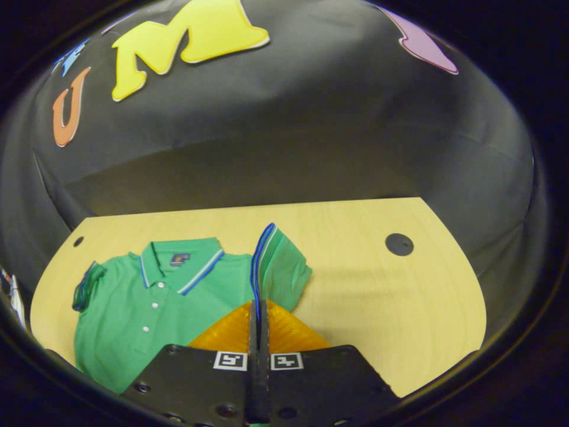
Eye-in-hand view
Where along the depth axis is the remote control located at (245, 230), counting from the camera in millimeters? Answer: not in view
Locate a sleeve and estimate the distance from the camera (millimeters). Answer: (275, 267), 168 millimeters
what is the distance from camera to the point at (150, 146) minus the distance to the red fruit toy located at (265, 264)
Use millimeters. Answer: no red fruit toy visible
